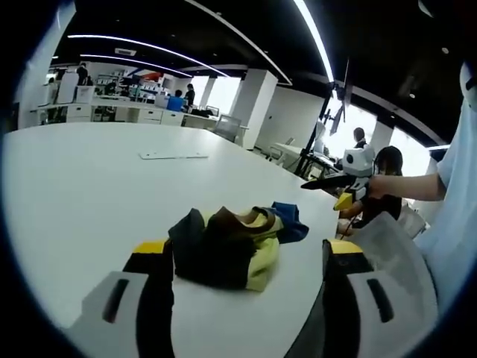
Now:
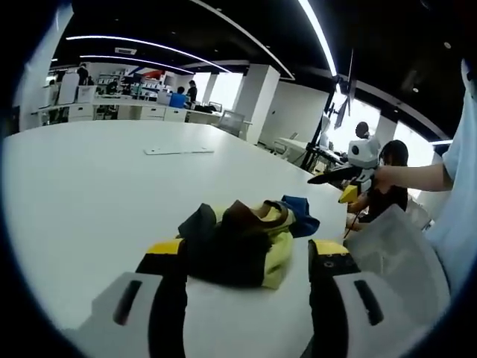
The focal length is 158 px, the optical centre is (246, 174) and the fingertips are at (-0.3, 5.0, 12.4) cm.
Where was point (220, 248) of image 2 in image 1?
[207, 252]
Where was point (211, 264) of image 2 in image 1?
[199, 266]
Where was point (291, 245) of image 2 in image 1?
[278, 250]
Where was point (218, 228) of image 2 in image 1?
[205, 233]
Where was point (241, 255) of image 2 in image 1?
[227, 258]
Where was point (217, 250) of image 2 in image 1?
[205, 253]
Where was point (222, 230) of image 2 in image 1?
[208, 235]
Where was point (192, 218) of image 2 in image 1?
[182, 222]
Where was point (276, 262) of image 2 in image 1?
[260, 265]
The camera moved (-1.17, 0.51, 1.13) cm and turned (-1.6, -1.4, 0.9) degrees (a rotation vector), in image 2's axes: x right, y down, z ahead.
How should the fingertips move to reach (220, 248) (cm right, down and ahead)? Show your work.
In image 1: (207, 252)
Lens distortion: too large to triangulate
Depth by eye ≈ 18.9 cm
Right of the camera ≈ -3.4 cm
Down from the camera ≈ 9.7 cm
Offset = (right, down, depth) − fingertips = (-3.4, 9.7, 18.9) − (-0.3, 5.0, 12.4) = (-3.1, 4.7, 6.5) cm
Is that point where the fingertips would close? no
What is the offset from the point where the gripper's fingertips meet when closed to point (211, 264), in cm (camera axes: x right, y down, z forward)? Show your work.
In image 1: (199, 266)
Lens distortion: too large to triangulate
Depth by eye ≈ 17.5 cm
Right of the camera ≈ -4.5 cm
Down from the camera ≈ 11.5 cm
Offset = (right, down, depth) − fingertips = (-4.5, 11.5, 17.5) − (-0.3, 5.0, 12.4) = (-4.2, 6.5, 5.1) cm
Is that point where the fingertips would close? no
